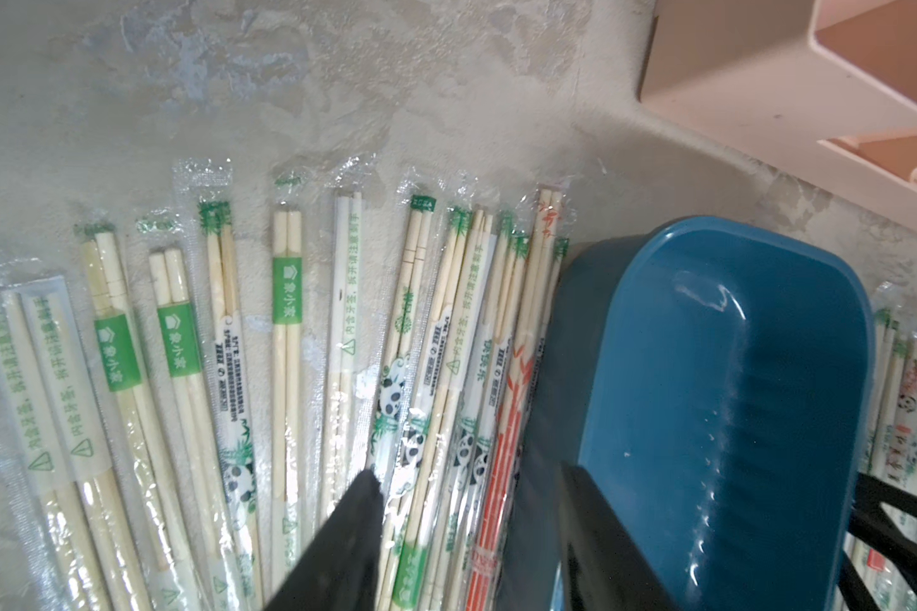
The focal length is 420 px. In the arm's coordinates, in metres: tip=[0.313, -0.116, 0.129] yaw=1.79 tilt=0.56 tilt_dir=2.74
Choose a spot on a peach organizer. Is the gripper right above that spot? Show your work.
Peach organizer: at (903, 21)
Spot straight below the gripper: (395, 361)
Error right in the image ~ 0.218 m
Error up in the image ~ 0.146 m
Image right, in the arm's axes = (cos(yaw), sin(yaw)) = (cos(1.79), sin(1.79)) = (-0.217, 0.976)
Image up, in the arm's axes = (-sin(yaw), cos(yaw)) = (-0.976, -0.217)
Move = error right * image right + error up * image up = 0.218 * (-0.217, 0.976) + 0.146 * (-0.976, -0.217) = (-0.190, 0.181) m
New position = tip + move = (0.313, -0.116) + (-0.190, 0.181) = (0.123, 0.065) m
Distance to move = sqrt((-0.190)**2 + 0.181**2) = 0.262 m
Lined up (within 0.02 m)? 0.262 >= 0.02, so no
